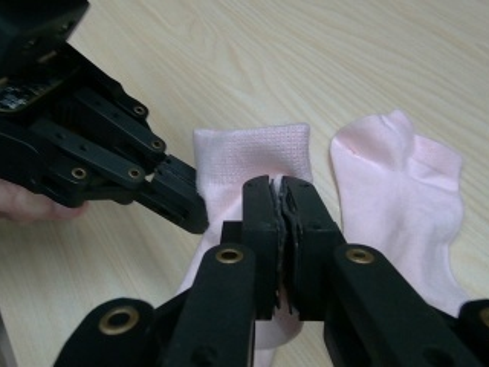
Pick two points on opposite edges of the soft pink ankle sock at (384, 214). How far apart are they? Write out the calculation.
Physical size ≈ 7.5 cm
Edge pixels: (342, 216), (461, 211)
Size in the image = √((461 - 342)² + (216 - 211)²) = 119 px
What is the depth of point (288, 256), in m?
0.082
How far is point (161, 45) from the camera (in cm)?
32.5
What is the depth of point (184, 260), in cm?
22.1
